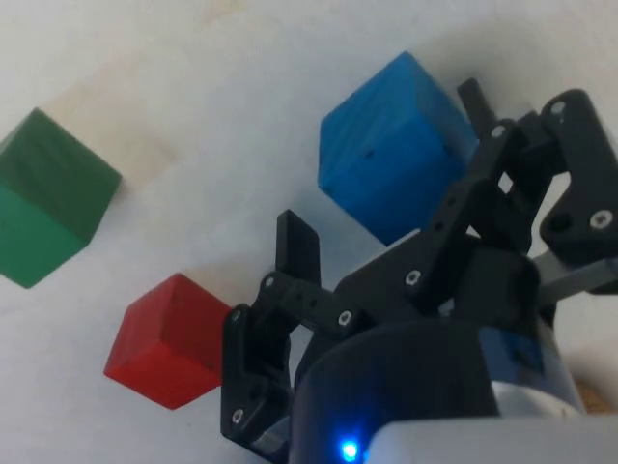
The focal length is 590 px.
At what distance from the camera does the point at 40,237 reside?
25.2 cm

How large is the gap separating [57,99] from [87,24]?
4.1 centimetres

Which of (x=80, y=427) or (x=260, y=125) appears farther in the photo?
(x=80, y=427)

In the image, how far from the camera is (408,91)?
0.22m

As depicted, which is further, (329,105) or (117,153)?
(117,153)

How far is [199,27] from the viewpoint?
0.24 m

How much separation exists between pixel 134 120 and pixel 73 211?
49mm

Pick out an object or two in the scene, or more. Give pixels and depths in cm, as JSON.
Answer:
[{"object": "cube", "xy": [394, 171], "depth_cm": 22.0}]

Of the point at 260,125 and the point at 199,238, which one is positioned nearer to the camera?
the point at 260,125

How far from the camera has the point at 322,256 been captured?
1.060 feet

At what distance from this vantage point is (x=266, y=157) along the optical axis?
279 millimetres

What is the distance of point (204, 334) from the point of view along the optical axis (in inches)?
12.86

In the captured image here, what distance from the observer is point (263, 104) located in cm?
26.0

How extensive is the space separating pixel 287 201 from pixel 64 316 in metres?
0.17

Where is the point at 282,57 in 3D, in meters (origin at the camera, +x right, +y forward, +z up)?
(-0.012, 0.245, 0.077)

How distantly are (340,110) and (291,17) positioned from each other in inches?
1.69

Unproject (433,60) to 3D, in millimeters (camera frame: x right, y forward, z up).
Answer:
(50, 242, 75)

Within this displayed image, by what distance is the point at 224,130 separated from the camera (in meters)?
0.27
